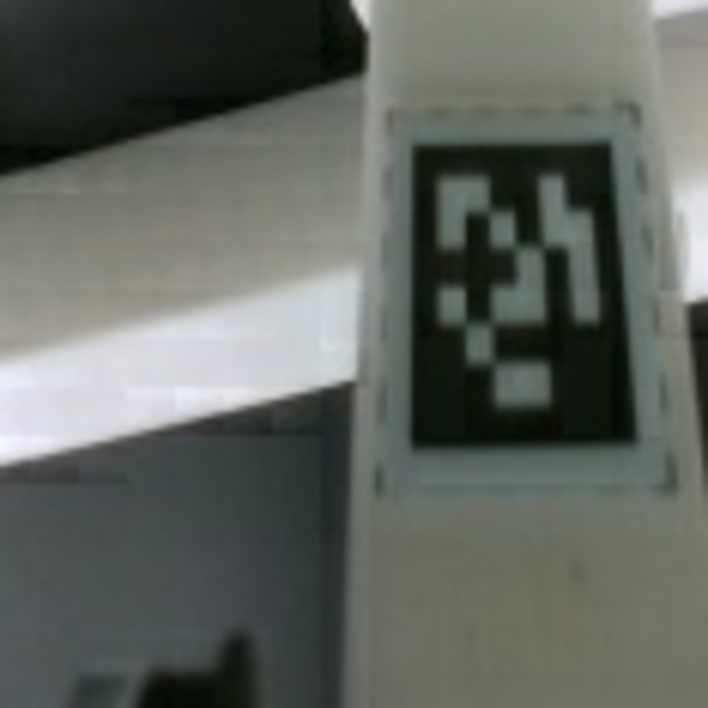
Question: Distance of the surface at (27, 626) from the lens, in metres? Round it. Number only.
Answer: 0.33

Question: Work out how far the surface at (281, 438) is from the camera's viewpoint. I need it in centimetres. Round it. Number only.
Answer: 27

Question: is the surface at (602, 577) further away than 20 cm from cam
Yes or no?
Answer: no

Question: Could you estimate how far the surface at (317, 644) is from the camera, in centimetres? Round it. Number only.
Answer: 33

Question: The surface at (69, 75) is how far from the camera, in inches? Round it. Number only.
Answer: 8

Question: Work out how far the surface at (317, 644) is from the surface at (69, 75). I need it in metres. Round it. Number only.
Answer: 0.16

